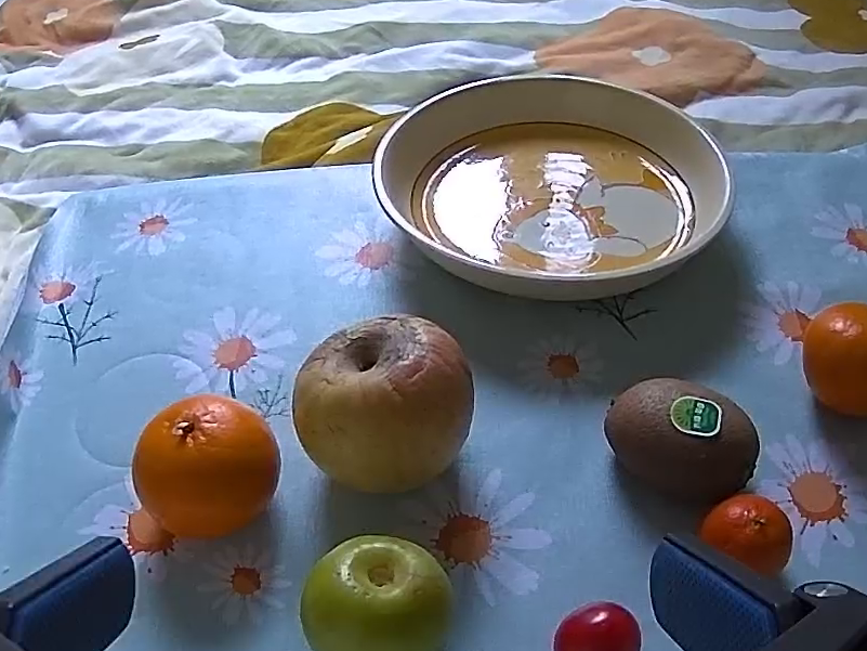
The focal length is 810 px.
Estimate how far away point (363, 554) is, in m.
0.269
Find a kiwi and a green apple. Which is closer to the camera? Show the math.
Kiwi: pixel (682, 441), depth ≈ 30.0 cm
Green apple: pixel (376, 609), depth ≈ 25.3 cm
Comparison: 25.3 < 30.0
Answer: green apple
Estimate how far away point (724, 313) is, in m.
0.388
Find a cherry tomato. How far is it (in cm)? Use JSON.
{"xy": [598, 641], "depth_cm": 25.7}
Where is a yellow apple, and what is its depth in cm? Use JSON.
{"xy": [384, 403], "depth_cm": 29.5}
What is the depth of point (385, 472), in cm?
30.6
